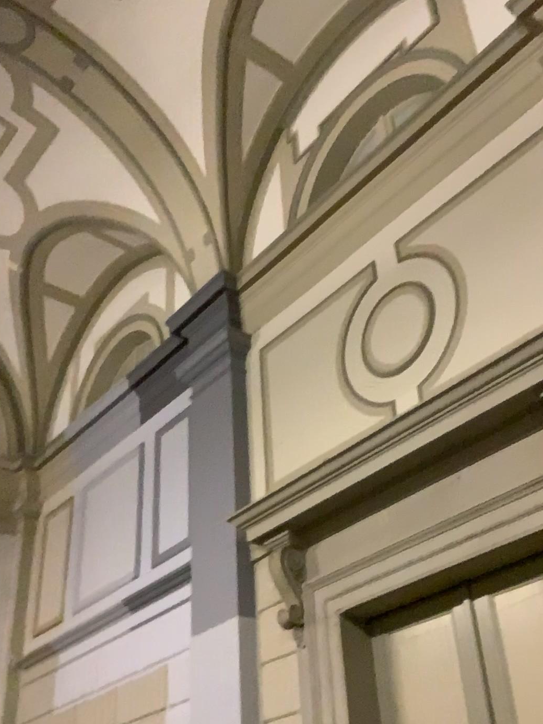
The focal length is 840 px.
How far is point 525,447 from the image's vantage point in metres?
3.98

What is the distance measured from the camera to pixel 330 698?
4501 mm

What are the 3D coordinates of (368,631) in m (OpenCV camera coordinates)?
(0.57, 1.57, 4.78)

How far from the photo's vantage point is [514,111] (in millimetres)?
4901

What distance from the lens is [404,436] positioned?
4334 millimetres

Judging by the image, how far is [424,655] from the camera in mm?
4425

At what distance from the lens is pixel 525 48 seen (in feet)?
15.9

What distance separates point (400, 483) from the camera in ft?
15.0

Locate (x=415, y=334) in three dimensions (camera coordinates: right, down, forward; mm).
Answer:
(864, -165, 4978)

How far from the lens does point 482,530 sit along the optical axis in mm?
4071

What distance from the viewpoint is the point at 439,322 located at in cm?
484
